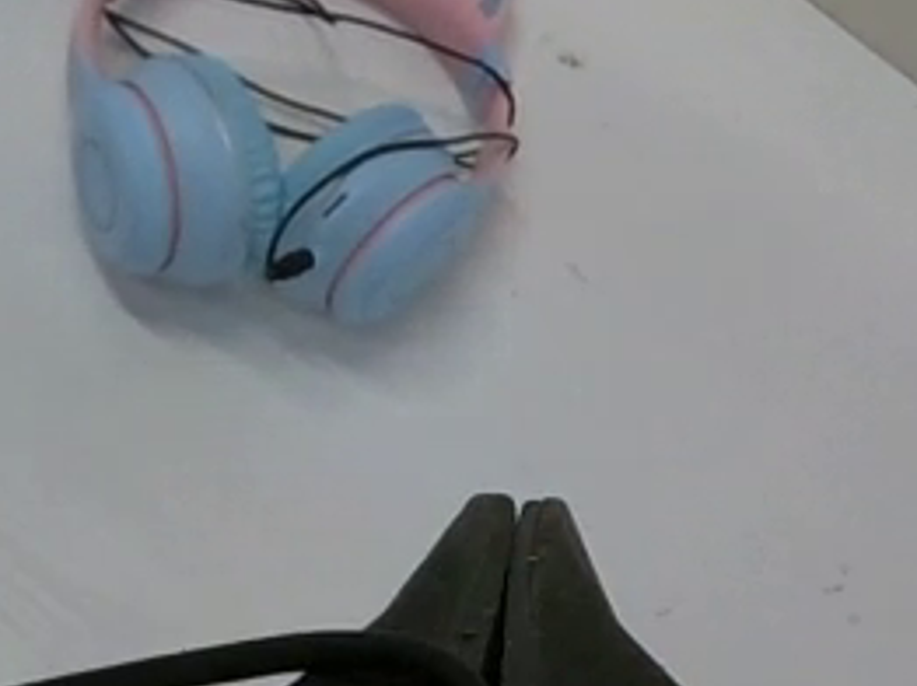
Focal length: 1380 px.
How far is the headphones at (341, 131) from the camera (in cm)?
51.4
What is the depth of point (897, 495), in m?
0.607
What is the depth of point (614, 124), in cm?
64.6
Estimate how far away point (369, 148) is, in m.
0.486
